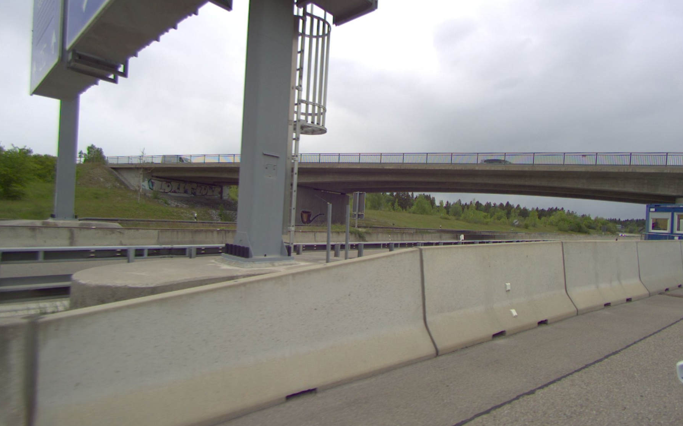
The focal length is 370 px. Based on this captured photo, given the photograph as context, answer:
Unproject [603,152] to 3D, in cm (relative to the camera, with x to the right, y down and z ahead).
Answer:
(2345, -520, 3405)

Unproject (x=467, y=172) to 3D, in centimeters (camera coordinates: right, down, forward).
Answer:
(1328, -406, 4000)

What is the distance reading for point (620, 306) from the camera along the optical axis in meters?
6.85

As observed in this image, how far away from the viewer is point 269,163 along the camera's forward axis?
5.81 metres

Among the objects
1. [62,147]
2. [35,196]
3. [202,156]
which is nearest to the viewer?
[62,147]

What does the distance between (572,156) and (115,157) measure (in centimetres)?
6145

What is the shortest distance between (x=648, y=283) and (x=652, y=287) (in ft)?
0.43

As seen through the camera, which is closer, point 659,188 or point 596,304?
point 596,304

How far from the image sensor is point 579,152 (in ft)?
114

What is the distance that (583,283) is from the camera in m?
6.78

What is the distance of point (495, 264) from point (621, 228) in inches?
2149

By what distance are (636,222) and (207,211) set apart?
54750mm

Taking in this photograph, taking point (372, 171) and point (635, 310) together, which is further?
point (372, 171)

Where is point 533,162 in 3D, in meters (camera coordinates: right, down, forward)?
(18.22, -4.59, 35.97)

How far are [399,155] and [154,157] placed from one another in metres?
36.6

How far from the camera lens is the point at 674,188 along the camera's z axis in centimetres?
3377

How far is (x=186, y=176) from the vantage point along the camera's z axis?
201ft

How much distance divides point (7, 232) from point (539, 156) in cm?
3888

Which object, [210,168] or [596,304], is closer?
[596,304]

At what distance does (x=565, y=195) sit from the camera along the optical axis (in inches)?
1799

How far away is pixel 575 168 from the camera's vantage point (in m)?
34.6

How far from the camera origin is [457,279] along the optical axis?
468cm

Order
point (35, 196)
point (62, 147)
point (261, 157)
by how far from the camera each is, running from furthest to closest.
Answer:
point (35, 196), point (62, 147), point (261, 157)
